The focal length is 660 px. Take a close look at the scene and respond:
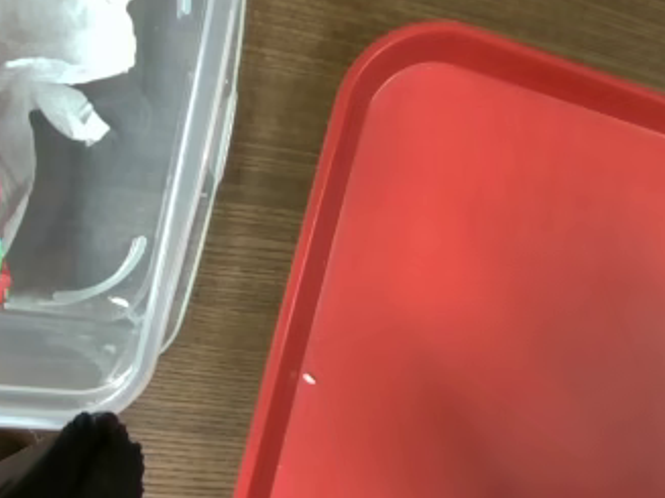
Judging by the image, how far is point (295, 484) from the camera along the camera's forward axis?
0.929 feet

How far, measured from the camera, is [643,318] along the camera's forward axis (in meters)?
0.30

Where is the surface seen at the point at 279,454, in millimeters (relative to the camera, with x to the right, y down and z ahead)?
(-20, 84, 282)

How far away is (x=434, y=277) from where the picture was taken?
289 mm

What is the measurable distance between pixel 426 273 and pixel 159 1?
0.16 m

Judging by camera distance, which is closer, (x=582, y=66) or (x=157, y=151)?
(x=157, y=151)

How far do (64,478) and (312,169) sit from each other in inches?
8.24

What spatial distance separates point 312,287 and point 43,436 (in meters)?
0.11

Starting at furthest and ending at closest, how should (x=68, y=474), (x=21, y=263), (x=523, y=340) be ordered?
1. (x=523, y=340)
2. (x=21, y=263)
3. (x=68, y=474)

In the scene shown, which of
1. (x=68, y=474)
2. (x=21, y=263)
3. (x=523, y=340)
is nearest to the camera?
(x=68, y=474)

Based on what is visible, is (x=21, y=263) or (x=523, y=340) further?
(x=523, y=340)

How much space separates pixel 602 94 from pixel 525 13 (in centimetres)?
5.3

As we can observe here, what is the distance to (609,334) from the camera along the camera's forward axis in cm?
29.8

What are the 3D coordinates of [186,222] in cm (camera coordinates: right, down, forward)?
(-5.4, -1.0, 26.5)

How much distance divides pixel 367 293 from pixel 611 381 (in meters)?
0.12

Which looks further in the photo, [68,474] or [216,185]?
[216,185]

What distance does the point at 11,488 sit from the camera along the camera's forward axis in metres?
0.08

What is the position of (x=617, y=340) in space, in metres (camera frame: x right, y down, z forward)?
(0.135, 0.044, 0.299)

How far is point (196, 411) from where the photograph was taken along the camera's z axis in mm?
281

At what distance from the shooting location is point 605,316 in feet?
0.98

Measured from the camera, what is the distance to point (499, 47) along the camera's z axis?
0.914 ft

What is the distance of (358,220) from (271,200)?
0.04 m

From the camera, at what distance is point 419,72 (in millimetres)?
286
